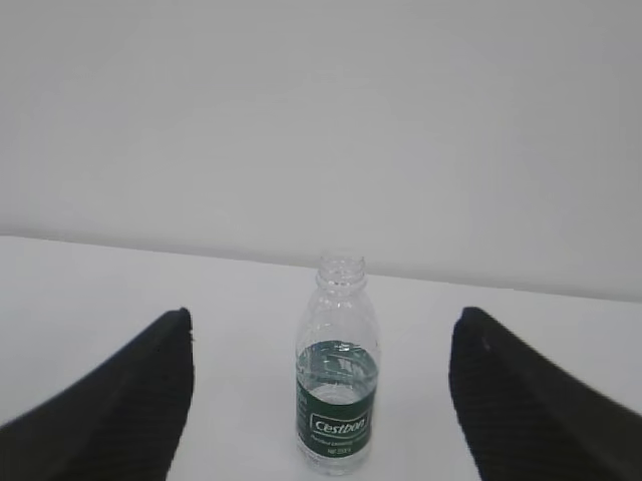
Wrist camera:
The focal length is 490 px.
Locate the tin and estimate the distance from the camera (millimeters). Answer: No tin visible
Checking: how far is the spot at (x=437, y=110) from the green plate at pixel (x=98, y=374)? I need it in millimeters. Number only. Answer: Not in frame
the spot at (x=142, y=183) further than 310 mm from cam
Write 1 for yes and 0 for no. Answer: 1
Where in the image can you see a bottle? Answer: (x=337, y=400)
